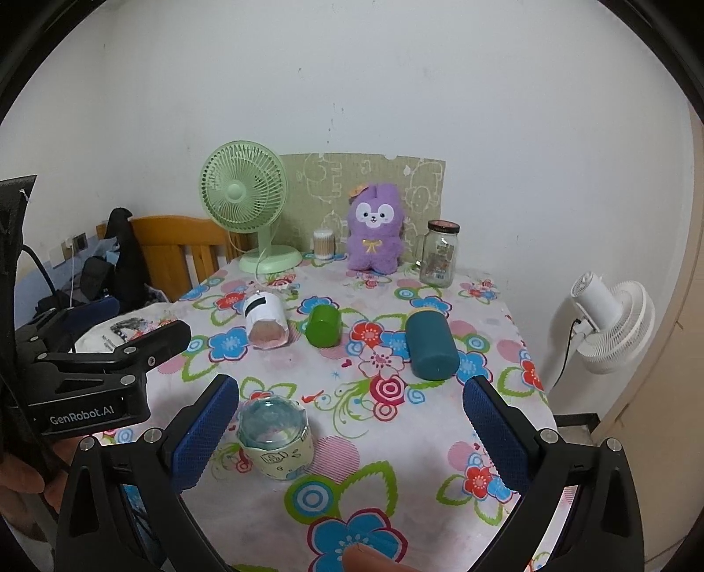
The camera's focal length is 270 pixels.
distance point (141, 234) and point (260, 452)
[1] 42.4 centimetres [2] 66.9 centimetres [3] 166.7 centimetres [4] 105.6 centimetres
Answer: 4
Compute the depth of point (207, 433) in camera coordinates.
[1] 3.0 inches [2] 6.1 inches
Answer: 1
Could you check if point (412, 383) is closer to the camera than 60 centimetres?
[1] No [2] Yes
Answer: 2
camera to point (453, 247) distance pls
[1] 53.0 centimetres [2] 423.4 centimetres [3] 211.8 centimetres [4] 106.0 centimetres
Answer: 1
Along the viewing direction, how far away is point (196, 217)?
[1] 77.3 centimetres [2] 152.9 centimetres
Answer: 1
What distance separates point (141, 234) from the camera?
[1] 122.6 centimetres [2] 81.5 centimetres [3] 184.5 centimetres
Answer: 2
